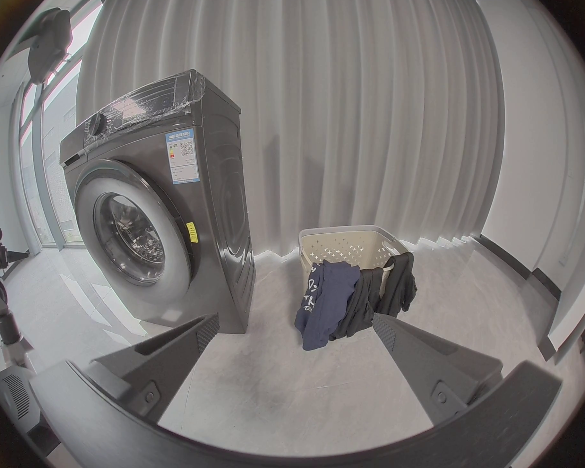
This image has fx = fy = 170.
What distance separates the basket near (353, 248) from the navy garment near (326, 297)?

37.2 centimetres

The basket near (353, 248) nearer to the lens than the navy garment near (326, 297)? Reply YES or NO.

NO

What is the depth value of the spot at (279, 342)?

59.2 centimetres

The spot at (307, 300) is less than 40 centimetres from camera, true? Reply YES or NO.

NO

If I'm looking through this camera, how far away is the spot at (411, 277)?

47.2 centimetres

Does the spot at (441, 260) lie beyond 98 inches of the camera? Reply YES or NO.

NO

